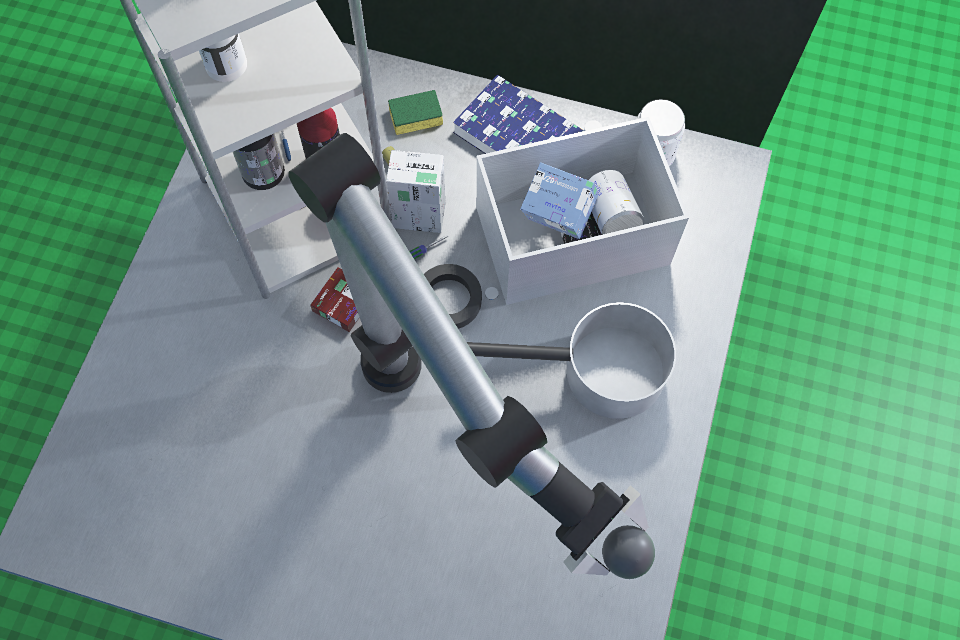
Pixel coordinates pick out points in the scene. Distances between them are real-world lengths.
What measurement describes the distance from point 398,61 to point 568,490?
105.3cm

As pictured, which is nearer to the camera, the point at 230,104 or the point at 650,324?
the point at 230,104

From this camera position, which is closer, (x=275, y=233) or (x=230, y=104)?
(x=230, y=104)

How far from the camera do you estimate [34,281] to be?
2504mm

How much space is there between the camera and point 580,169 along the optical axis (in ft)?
6.099

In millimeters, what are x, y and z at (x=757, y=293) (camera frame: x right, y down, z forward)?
(661, -63, 2508)

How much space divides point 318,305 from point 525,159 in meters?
0.428

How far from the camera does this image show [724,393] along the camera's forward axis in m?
2.407

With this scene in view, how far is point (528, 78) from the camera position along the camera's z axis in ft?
7.529

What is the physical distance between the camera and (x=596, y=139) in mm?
1781

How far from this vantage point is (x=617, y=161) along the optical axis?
1869 millimetres

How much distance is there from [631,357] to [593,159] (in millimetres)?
354

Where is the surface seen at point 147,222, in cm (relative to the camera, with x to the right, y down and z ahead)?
(-81.1, -23.8, 256.9)

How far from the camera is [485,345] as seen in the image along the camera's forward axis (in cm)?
165.8

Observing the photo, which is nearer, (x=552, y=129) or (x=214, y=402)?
(x=214, y=402)

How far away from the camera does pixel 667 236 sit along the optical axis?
5.705 ft

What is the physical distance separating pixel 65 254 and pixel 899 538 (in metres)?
2.021
